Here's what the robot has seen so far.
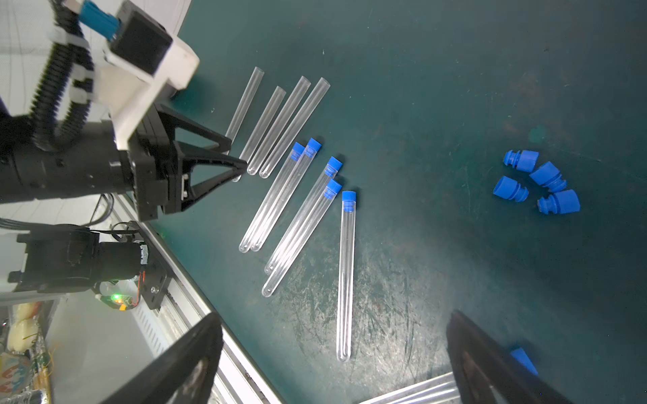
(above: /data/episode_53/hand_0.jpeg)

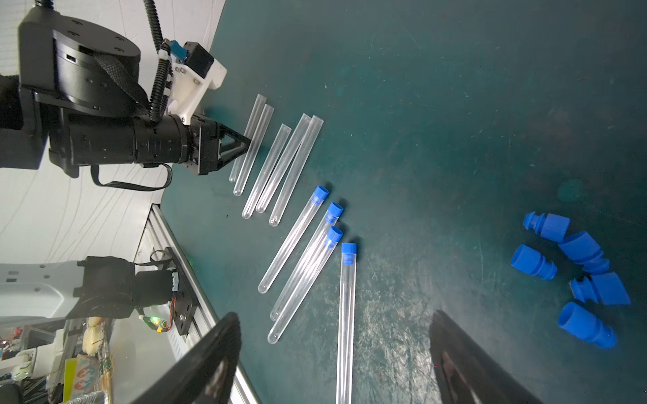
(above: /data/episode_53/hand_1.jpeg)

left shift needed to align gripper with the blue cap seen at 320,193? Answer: yes
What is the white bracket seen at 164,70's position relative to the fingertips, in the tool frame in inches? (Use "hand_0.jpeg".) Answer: left by 4.6 inches, up by 3.6 inches, forward by 4.4 inches
